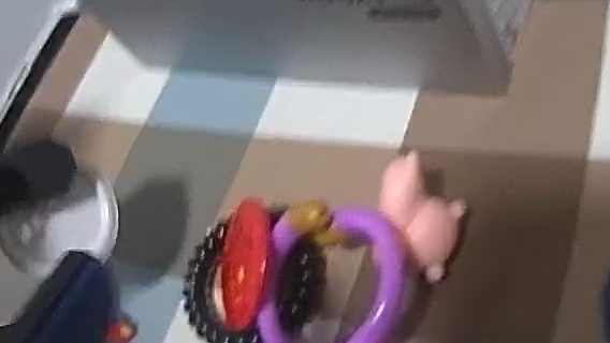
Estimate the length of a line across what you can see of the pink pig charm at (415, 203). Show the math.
True size ≈ 3.0 cm
Edges: (387, 168), (454, 251)
Size in pixels = √((454 − 387)² + (251 − 168)²) = 107 px
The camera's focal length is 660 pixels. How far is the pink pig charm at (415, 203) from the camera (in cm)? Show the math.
Depth = focal length × true size / size in pixels = 660 × 3.0 / 107 = 18.5 cm
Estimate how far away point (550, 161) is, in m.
0.194
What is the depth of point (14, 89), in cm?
104.1
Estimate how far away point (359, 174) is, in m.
0.221
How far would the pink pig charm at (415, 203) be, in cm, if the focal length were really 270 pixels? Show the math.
Depth = focal length × true size / size in pixels = 270 × 3.0 / 107 = 7.6 cm
